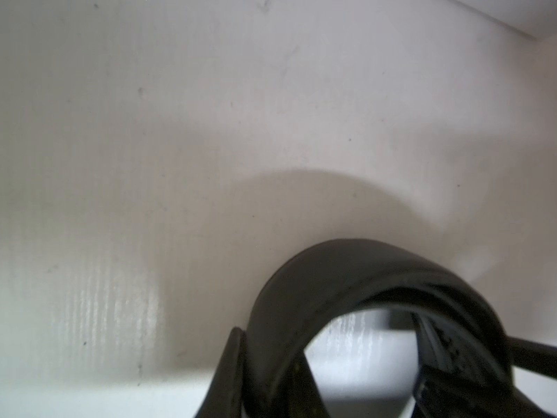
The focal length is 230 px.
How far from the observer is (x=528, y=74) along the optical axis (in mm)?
109

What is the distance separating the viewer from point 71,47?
0.070m

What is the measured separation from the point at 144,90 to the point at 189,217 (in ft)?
0.145

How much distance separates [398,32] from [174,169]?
98 millimetres

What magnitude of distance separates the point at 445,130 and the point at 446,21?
0.129ft

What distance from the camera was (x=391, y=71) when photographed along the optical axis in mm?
94

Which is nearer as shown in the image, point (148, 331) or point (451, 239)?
point (148, 331)

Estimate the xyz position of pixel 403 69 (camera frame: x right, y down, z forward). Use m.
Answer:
(0.049, -0.052, 0.095)

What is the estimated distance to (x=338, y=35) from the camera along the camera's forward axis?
0.288 feet

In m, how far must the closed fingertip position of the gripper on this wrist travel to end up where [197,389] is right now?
0.038

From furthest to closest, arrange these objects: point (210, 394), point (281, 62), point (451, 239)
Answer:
point (451, 239) → point (281, 62) → point (210, 394)

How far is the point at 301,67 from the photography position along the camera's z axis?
0.284 feet

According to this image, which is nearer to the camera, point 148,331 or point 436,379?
point 148,331

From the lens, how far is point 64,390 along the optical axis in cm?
8.6

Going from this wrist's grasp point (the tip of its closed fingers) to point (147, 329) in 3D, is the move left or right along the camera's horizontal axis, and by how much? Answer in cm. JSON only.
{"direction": "left", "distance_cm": 4.7}

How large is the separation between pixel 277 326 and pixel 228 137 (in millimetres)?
64

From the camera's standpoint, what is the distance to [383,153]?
99mm

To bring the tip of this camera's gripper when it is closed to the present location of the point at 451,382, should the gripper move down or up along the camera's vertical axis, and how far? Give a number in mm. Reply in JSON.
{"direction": "down", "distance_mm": 24}

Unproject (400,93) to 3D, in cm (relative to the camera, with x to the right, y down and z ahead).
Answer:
(4.9, -4.3, 9.7)

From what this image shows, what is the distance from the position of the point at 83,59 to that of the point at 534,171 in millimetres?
193

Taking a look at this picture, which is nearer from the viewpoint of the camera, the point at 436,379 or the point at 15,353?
the point at 15,353

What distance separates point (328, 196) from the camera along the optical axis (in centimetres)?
9.8

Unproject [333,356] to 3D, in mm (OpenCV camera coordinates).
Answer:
(26, 66, 114)

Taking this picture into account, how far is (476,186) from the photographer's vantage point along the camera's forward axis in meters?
0.112

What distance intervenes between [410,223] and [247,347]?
3.31 inches

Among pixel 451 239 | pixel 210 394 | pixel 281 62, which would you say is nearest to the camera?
pixel 210 394

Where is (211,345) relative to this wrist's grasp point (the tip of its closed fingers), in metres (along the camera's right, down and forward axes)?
(-0.023, 0.005, 0.003)
